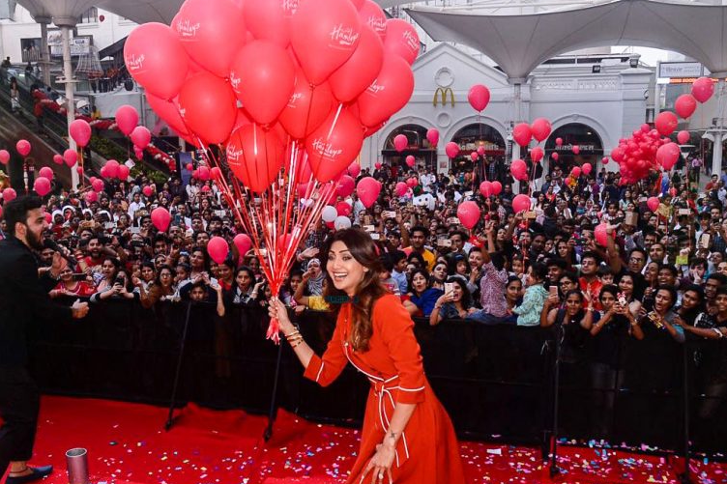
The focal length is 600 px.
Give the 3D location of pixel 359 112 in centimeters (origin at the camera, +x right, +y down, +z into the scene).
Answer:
(-4, -103, 473)

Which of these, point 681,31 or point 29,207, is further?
point 681,31

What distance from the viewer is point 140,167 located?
75.1ft

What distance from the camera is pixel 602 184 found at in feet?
69.0

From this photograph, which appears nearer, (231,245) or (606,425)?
(606,425)

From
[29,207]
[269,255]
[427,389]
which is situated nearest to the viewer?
[427,389]

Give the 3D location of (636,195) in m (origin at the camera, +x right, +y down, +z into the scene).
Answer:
(7.04, -1.20, 15.54)

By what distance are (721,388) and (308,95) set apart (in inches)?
149

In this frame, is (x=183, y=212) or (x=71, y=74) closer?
(x=183, y=212)

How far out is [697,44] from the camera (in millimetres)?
19168

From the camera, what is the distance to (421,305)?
5.73 meters

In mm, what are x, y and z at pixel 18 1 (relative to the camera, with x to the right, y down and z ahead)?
(-12658, -8840, 21701)

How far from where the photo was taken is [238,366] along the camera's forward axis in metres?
5.50

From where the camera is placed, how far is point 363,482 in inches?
105

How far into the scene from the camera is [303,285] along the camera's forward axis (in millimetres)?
6025

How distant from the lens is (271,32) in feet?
13.4

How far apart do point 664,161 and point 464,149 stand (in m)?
16.4

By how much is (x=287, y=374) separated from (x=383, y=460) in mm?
3067

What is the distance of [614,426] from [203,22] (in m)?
4.31

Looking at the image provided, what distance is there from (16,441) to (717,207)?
11.7 m

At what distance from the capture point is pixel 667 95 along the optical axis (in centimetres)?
2735

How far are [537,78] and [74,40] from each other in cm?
2419

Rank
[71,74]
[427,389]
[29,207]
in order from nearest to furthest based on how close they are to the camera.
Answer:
[427,389] → [29,207] → [71,74]
